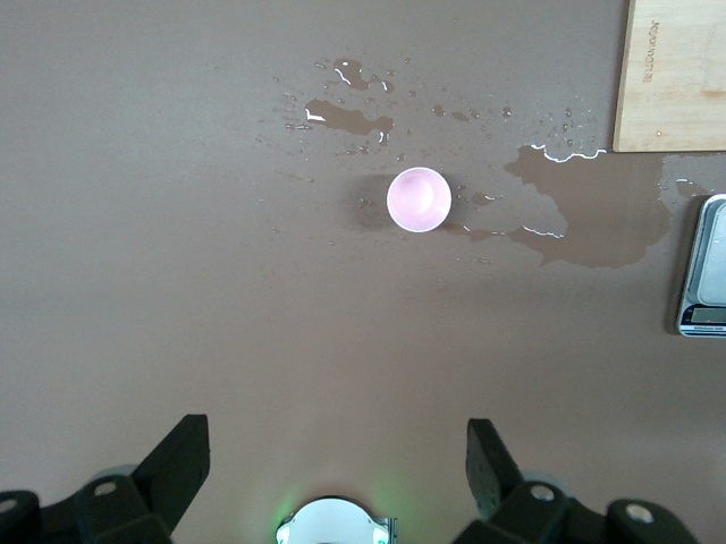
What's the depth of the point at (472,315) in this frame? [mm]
647 millimeters
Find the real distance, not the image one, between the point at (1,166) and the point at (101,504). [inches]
27.7 inches
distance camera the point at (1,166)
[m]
0.603 meters
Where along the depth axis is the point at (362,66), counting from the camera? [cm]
56.4 centimeters
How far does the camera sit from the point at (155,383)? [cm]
68.4 centimeters
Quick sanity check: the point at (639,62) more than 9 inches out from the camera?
yep
